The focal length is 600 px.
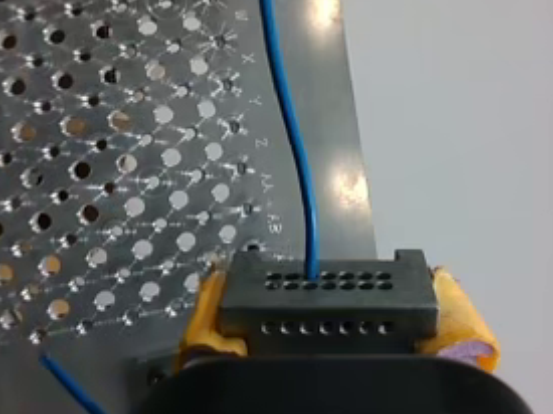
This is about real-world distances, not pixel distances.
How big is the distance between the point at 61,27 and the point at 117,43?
0.02m

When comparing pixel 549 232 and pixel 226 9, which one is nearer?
pixel 226 9

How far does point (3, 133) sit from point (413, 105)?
201mm

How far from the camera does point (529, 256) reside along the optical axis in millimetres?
347

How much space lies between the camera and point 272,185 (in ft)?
0.96

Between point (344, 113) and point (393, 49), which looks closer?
point (344, 113)

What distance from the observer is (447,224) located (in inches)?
13.14

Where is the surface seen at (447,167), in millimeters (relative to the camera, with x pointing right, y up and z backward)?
(95, 22, -331)

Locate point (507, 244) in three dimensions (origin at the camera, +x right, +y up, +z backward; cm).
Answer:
(13.4, -2.2, -34.3)

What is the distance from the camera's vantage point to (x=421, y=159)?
1.076ft

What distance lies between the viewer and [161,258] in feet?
0.94

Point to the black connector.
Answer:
(328, 296)

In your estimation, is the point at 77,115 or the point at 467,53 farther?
the point at 467,53

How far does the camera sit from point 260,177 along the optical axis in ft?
0.96

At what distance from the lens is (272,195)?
0.29 metres

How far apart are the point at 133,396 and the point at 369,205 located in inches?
5.70

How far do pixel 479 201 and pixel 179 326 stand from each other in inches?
7.00

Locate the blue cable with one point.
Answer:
(290,123)

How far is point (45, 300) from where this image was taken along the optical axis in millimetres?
279
